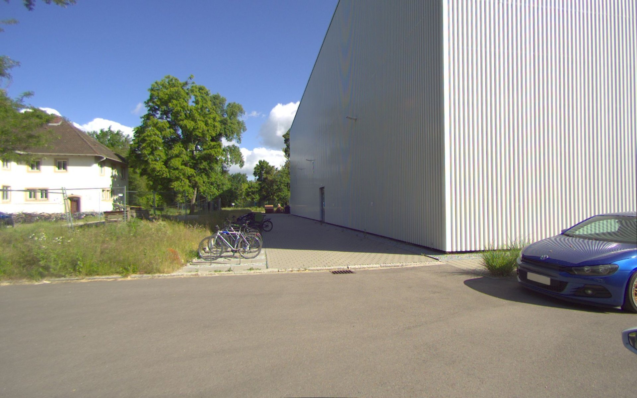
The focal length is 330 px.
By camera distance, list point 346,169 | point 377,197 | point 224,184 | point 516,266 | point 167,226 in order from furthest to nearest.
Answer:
point 224,184 > point 346,169 > point 377,197 > point 167,226 > point 516,266

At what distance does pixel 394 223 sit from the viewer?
41.7 ft

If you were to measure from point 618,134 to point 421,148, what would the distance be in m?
6.40

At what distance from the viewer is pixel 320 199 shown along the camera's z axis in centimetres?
2904

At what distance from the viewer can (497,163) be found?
383 inches

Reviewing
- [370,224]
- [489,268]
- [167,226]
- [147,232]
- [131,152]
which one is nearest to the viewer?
[489,268]

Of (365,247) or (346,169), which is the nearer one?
(365,247)

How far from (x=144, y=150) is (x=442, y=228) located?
40.3 metres

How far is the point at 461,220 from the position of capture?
9.49 m

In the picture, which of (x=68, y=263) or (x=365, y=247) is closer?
(x=68, y=263)

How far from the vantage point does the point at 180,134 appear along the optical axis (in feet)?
148

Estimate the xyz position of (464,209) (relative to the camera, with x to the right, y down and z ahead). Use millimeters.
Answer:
(4166, 232, 9495)

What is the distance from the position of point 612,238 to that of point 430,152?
5.34 m

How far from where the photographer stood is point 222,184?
60530 millimetres

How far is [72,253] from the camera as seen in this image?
7130 mm

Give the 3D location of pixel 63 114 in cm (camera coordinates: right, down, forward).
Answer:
(-4086, -1331, 5190)

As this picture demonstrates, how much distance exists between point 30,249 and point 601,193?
15723 millimetres

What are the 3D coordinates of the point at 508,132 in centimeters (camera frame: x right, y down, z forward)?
(563, -198, 981)

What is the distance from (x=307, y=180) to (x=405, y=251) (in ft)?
87.1

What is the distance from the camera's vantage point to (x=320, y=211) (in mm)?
29152

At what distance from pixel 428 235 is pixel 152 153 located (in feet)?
129

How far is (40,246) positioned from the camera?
23.1 feet

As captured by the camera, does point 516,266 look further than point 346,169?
No
